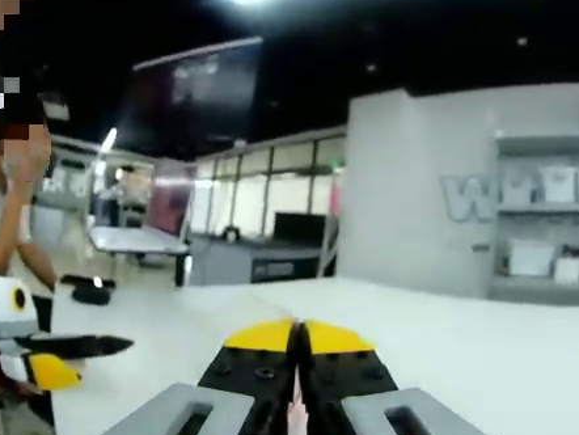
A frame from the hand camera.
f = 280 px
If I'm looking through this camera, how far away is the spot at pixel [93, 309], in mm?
The depth is 452mm.
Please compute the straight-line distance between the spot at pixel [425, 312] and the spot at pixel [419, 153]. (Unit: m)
2.334m
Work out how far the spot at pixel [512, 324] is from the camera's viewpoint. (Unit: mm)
558mm from the camera.
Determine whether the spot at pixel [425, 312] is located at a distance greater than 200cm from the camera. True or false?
False
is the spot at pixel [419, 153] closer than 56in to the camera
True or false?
False
